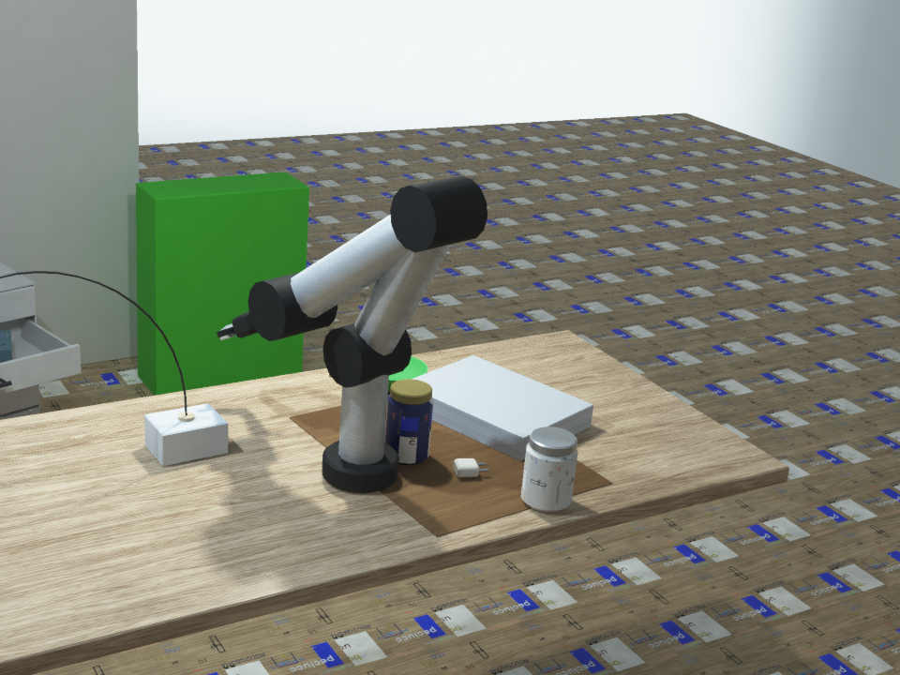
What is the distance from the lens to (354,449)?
184.0 centimetres

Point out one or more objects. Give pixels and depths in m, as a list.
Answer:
- jar (549, 469): 1.803 m
- box (501, 405): 2.054 m

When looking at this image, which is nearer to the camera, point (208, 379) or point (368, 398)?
point (368, 398)

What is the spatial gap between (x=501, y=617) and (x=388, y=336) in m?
1.31

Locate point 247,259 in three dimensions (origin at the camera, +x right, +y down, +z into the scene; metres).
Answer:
(-0.582, -0.224, 3.749)

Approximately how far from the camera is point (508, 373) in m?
2.17

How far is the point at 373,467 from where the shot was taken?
6.048ft

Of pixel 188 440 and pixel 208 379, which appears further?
pixel 208 379

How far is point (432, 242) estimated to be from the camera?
63.28 inches

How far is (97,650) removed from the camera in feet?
4.91

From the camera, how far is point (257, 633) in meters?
2.77

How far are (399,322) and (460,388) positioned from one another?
1.257 ft

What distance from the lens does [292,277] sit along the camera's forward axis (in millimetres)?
1779

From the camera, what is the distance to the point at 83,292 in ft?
12.65

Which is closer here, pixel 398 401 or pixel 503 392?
pixel 398 401

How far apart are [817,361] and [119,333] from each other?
7.556ft

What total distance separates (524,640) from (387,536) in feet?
3.83

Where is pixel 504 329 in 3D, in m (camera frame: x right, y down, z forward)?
(0.188, -0.027, 4.482)
